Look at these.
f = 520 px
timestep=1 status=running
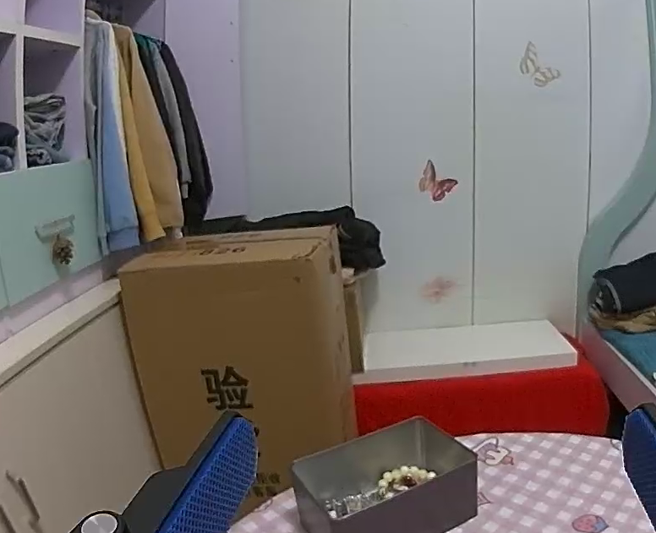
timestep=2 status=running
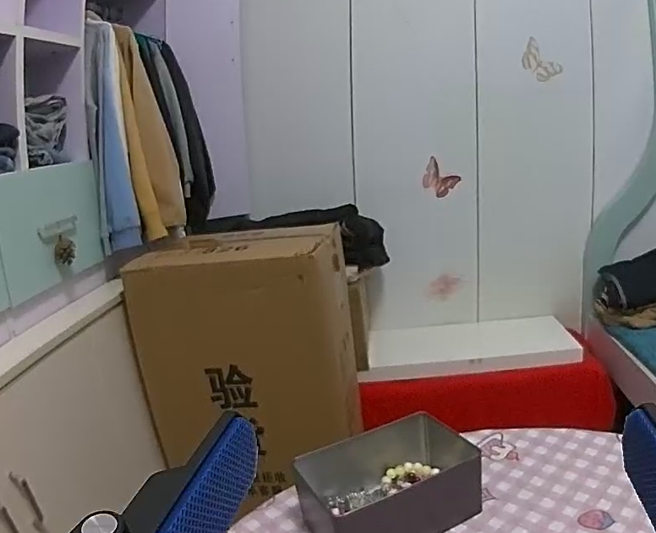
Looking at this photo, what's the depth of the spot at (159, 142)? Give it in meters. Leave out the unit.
1.261

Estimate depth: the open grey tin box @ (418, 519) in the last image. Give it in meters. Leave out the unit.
0.385

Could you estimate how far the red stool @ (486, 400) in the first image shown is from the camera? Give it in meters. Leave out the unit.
1.410

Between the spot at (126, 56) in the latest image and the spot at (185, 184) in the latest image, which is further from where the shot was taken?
spot at (185, 184) in the latest image

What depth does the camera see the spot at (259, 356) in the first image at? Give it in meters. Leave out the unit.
1.048

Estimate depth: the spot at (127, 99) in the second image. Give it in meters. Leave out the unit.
1.168

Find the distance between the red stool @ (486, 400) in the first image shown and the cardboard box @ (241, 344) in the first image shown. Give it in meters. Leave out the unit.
0.759

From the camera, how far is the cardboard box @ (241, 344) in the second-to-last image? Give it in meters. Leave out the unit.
1.044

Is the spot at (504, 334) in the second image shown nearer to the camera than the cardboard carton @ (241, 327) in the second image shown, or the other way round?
cardboard carton @ (241, 327) in the second image shown

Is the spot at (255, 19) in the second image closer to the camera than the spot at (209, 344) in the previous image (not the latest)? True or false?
False

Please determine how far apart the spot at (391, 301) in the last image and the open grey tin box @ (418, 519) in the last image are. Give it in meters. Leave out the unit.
1.372

